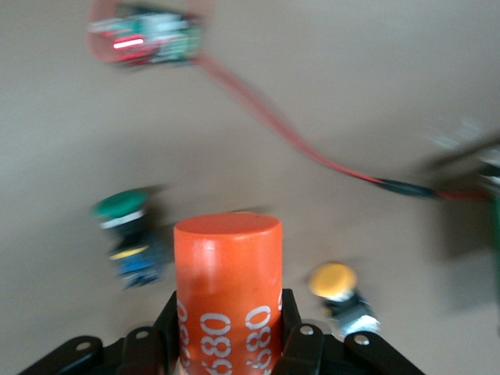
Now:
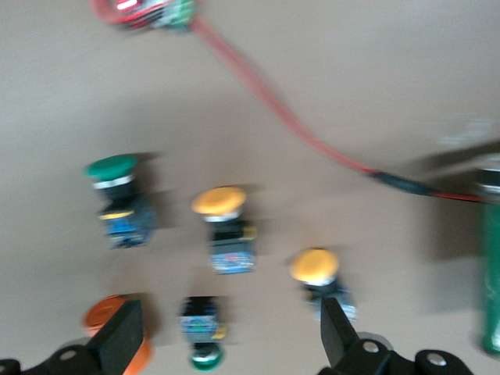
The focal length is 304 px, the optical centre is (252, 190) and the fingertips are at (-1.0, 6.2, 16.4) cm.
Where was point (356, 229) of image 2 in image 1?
[369, 238]
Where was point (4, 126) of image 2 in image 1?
[6, 171]
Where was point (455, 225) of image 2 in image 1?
[463, 223]
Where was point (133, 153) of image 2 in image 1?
[140, 187]
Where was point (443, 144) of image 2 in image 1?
[441, 144]
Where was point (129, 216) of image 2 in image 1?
[141, 252]
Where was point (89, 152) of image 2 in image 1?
[95, 191]
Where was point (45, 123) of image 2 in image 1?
[50, 165]
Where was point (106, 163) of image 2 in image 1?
[114, 201]
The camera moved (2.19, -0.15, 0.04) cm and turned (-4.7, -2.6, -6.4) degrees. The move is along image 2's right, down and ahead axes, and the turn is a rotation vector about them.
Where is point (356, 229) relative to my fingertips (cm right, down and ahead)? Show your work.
Match in image 1: (369, 238)
Lens distortion: small
Without the rotation = (369, 238) rotated by (4.7, 2.6, 6.4) degrees = (379, 227)
Disparity in x = 379 - 356 = 23 px
Pixels from centre = 379 - 252 = 127 px
Depth = (focal length * move right - pixels from centre * move ahead) / disparity = (304 * 2.19 - 127 * 0.04) / 23 = (665.76 - 5.08) / 23 = 660.68 / 23 = 28.7 cm
Right of the camera = (x - centre x) * depth / focal length = (356 - 252) * 28.7 / 304 = 9.8 cm
Down from the camera = (y - centre y) * depth / focal length = (229 - 190) * 28.7 / 304 = 3.7 cm
From the fingertips = (right, down, depth) - fingertips = (9.8, 3.7, 28.7) - (-1.0, 6.2, 16.4) = (10.8, -2.5, 12.3) cm
Between the fingers? no
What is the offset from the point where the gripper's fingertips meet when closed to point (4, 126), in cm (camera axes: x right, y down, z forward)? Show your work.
Match in image 1: (6, 171)
Lens distortion: small
Without the rotation = (6, 171) rotated by (4.7, 2.6, 6.4) degrees = (30, 121)
Disparity in x = 30 - 4 = 26 px
Pixels from centre = 30 - 252 = -222 px
Depth = (focal length * move right - pixels from centre * move ahead) / disparity = (304 * 2.19 - (-222) * 0.04) / 26 = (665.76 - (-8.88)) / 26 = 674.64 / 26 = 25.9 cm
Right of the camera ≈ -21.4 cm
Down from the camera ≈ -5.6 cm
From the fingertips = (right, down, depth) - fingertips = (-21.4, -5.6, 25.9) - (-1.0, 6.2, 16.4) = (-20.4, -11.8, 9.5) cm
Between the fingers? no
